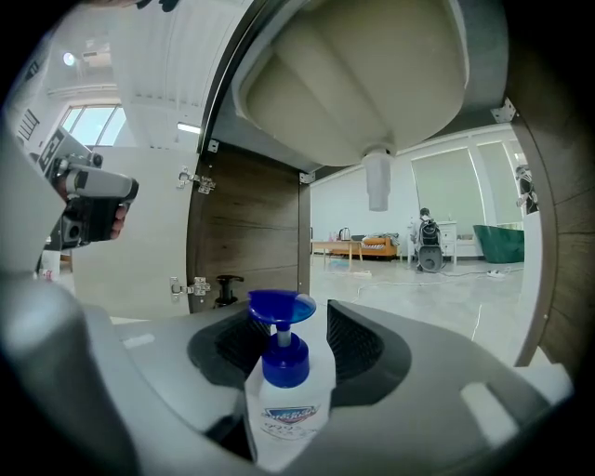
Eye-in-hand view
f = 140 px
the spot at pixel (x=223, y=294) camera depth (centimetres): 23.7
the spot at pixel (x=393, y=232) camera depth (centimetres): 320.6
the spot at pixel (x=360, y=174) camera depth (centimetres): 397.3
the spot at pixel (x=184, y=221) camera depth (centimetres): 30.0
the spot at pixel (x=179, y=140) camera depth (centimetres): 261.4
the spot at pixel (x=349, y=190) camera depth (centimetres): 427.5
